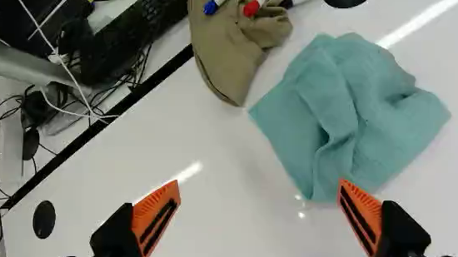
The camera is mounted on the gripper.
[request] Someone wants to drag the teal towel at 351,112 to the tan cap at 227,41. Do they drag it right or left in the picture?
[reply] left
[request] On screen, relative to the teal towel at 351,112, is the tan cap at 227,41 up or down?
[reply] up
[request] Would the teal towel at 351,112 turn out narrow enough for fingers spreading to 4 in?
[reply] no
